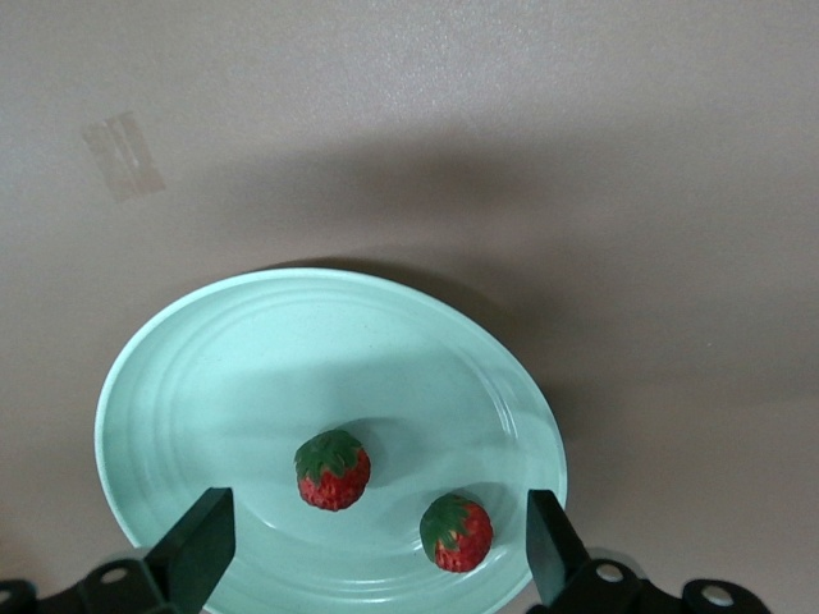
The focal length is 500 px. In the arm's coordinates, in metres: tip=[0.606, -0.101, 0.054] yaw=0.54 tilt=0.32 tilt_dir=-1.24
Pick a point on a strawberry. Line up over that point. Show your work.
Strawberry: pixel (334, 461)
Going straight down, the gripper lands at: (397, 404)
Gap right in the image ≈ -0.025 m
Gap up in the image ≈ -0.012 m
Image right, in the arm's axes = (cos(yaw), sin(yaw)) = (cos(0.54), sin(0.54)) = (0.858, 0.514)
Image up, in the arm's axes = (-sin(yaw), cos(yaw)) = (-0.514, 0.858)
Move = gap right × image right + gap up × image up = -0.025 × (0.858, 0.514) + (-0.012) × (-0.514, 0.858) = (-0.015, -0.023) m
New position = tip + move = (0.606, -0.101) + (-0.015, -0.023) = (0.591, -0.124) m
Length of the move = √((-0.015)² + (-0.023)²) = 0.027 m
Lined up to begin with (within 0.02 m)? 0.027 ≥ 0.02, so no
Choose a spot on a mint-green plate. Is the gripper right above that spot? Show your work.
Mint-green plate: pixel (269, 358)
Going straight down, the gripper lands at: (397, 404)
Gap right in the image ≈ -0.054 m
Gap up in the image ≈ 0.022 m
Image right, in the arm's axes = (cos(yaw), sin(yaw)) = (cos(0.54), sin(0.54)) = (0.858, 0.514)
Image up, in the arm's axes = (-sin(yaw), cos(yaw)) = (-0.514, 0.858)
Move = gap right × image right + gap up × image up = -0.054 × (0.858, 0.514) + 0.022 × (-0.514, 0.858) = (-0.058, -0.009) m
New position = tip + move = (0.606, -0.101) + (-0.058, -0.009) = (0.548, -0.110) m
Length of the move = √((-0.058)² + (-0.009)²) = 0.059 m
Lined up (within 0.02 m)? 0.059 ≥ 0.02, so no
